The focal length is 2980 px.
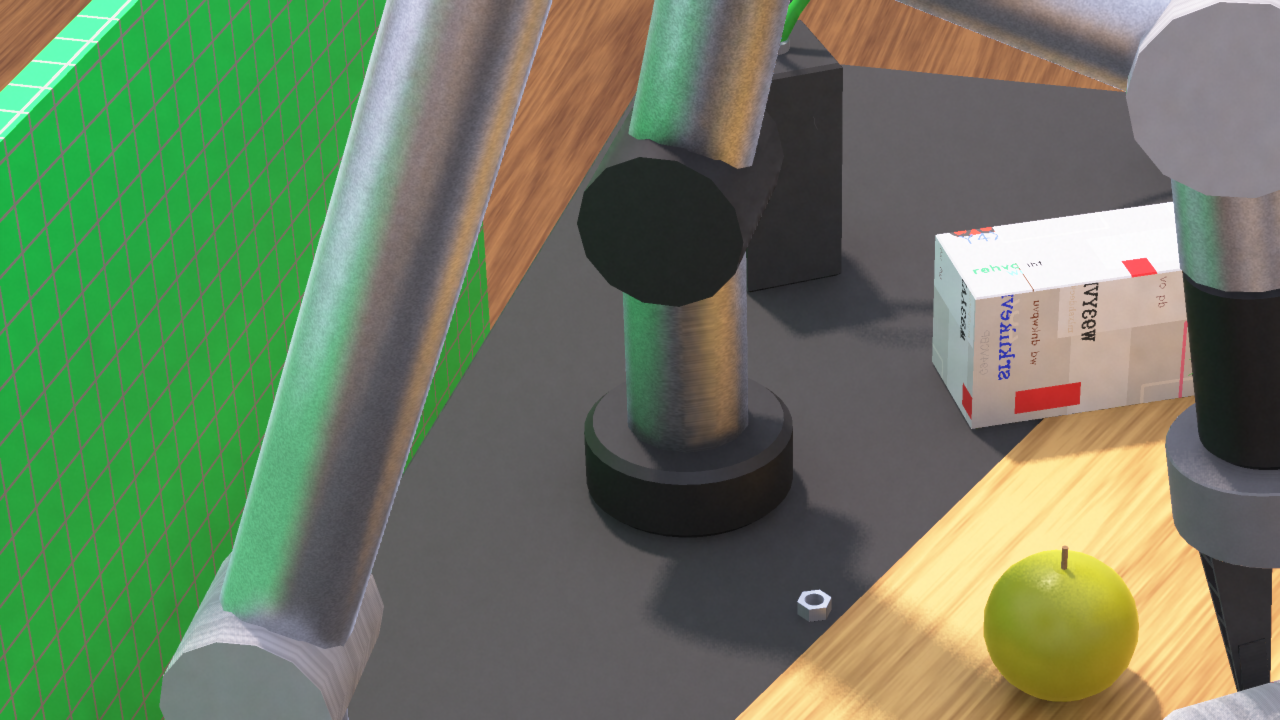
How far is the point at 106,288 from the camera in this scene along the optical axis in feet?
4.35

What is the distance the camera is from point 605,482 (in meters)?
1.32

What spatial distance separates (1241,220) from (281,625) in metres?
0.37

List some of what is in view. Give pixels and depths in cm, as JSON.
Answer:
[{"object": "nut", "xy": [814, 605], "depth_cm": 127.2}]

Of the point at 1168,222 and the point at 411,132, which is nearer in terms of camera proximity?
the point at 411,132

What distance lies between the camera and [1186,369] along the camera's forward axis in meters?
1.39

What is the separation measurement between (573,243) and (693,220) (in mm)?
313

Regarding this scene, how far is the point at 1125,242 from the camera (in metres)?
1.38

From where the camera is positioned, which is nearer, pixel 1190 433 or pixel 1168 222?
pixel 1190 433

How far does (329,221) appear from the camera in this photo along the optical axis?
38.31 inches

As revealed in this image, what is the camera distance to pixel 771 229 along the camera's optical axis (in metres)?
1.48

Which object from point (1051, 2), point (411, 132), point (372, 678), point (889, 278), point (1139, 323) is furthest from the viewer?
point (889, 278)

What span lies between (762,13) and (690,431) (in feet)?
0.67

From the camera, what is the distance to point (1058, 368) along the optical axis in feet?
4.51

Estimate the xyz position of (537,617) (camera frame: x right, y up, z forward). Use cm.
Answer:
(-4.4, -11.0, 127.2)

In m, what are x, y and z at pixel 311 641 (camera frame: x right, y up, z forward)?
(-0.116, -0.100, 1.056)

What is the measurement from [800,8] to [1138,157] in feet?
0.83

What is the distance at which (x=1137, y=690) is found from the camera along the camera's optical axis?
1.22 m
